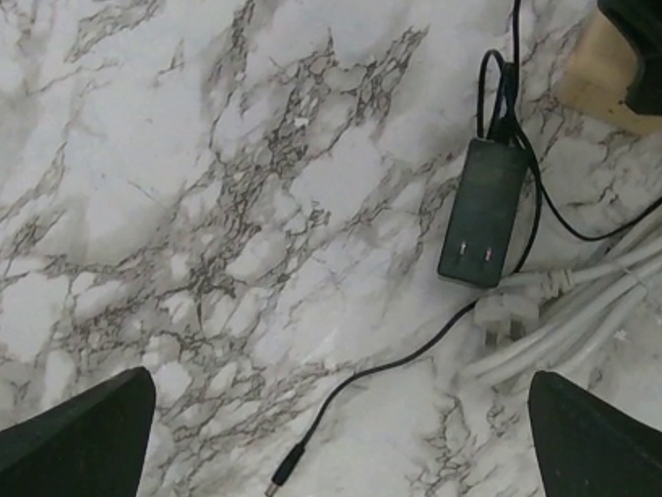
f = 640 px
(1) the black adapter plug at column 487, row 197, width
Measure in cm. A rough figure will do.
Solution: approximately 3 cm
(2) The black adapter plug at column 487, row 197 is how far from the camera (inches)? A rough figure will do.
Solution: approximately 13 in
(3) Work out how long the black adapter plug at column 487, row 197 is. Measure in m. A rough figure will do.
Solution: approximately 0.07 m
